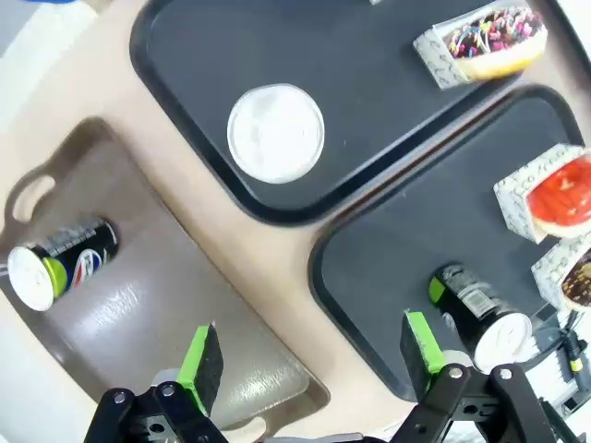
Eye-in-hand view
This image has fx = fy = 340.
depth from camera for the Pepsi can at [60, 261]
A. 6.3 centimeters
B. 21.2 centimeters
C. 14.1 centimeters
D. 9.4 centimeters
B. 21.2 centimeters
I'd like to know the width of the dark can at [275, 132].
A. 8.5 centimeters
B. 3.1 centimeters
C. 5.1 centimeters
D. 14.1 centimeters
A. 8.5 centimeters
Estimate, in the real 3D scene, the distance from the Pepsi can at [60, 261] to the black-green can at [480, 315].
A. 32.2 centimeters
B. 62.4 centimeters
A. 32.2 centimeters
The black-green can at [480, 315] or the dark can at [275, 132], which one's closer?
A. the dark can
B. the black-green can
B. the black-green can
